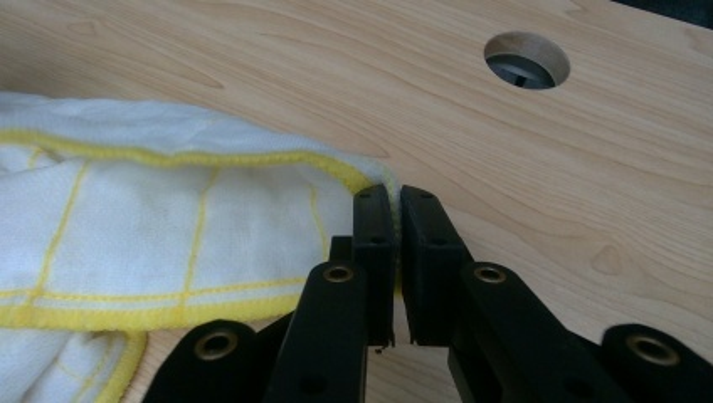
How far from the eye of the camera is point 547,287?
0.479 feet

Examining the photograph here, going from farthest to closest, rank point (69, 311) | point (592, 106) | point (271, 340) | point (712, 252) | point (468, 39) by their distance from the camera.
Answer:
point (468, 39) > point (592, 106) > point (712, 252) > point (69, 311) > point (271, 340)

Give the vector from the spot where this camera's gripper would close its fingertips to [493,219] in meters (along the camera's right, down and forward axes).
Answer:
(0.052, -0.001, 0.048)

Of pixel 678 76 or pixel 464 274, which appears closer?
pixel 464 274

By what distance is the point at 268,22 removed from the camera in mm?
221

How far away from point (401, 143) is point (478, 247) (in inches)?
2.43

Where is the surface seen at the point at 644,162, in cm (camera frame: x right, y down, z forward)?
(14.2, -2.0, 17.7)

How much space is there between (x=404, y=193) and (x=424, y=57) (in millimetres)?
131

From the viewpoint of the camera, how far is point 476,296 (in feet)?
0.215

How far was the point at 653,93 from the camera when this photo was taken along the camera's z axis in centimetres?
19.9

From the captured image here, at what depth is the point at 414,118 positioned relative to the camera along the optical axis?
0.613 ft

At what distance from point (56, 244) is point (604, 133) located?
234mm

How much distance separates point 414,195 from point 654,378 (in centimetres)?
6.6

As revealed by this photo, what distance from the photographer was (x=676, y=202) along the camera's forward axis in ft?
0.547

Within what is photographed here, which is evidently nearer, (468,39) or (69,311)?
(69,311)

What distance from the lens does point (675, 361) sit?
2.08 inches

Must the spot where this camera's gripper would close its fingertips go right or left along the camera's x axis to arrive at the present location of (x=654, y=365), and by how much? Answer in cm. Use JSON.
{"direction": "right", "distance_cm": 3.4}

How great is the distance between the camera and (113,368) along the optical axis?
0.106 m

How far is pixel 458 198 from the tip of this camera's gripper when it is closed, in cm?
6.5

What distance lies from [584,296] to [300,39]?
0.195m

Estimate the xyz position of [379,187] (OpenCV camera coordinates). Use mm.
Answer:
(7, -5, 113)

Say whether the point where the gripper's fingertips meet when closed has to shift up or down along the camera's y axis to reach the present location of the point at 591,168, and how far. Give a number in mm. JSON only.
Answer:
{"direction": "up", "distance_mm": 24}

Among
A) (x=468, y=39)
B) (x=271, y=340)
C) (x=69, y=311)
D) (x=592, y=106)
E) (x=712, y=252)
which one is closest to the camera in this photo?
(x=271, y=340)

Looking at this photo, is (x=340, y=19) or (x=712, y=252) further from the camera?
(x=340, y=19)

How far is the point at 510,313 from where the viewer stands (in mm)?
61

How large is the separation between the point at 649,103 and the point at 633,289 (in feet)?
0.368

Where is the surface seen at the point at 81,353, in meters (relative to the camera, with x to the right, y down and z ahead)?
(-0.079, 0.044, 0.105)
